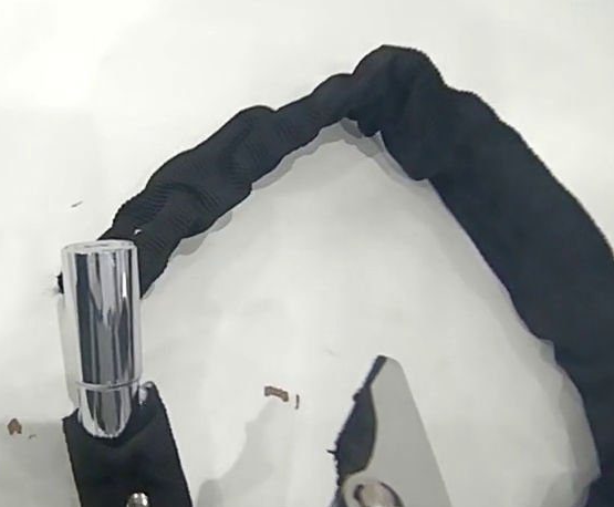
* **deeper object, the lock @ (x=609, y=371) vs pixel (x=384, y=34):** Pixel (x=384, y=34).
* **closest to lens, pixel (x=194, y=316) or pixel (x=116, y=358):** Pixel (x=116, y=358).
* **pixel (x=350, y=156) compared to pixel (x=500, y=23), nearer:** Pixel (x=350, y=156).
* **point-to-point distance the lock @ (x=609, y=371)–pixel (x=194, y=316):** 129 mm.
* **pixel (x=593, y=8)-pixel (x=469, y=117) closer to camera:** Pixel (x=469, y=117).
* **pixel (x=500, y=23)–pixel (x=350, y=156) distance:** 105 mm.
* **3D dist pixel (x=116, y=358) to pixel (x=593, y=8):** 279 mm.
